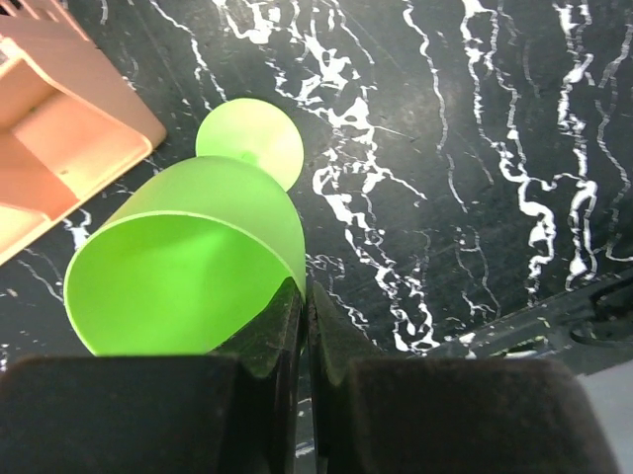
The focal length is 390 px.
Is it pixel column 257, row 263 or pixel column 44, row 186 that's closer to the camera? Answer: pixel column 257, row 263
From where this photo was taken, how far away is pixel column 238, row 197? Measure in m. Answer: about 0.126m
Find out if pixel column 472, row 220 is farther than 0.15m from the camera Answer: yes
Can you tell me which is farther away, pixel column 483, row 212 or pixel column 224, row 192? Answer: pixel column 483, row 212
